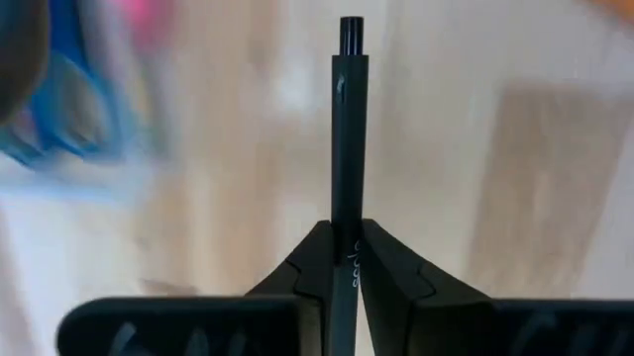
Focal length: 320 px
If you stretched a string from the black pen at (348, 148) straight to point (519, 296), how long would it be? (in cm) Reply in plain English.
Answer:
roughly 11.4 cm
How far off is point (486, 254) from whoever took this picture? (in cm) Reply in plain English.
Answer:
About 13.8 cm from the camera.
Depth reading at the black pen at (348, 148)? (in cm) Reply in plain English.
Answer:
The camera is 8.8 cm from the black pen at (348, 148).
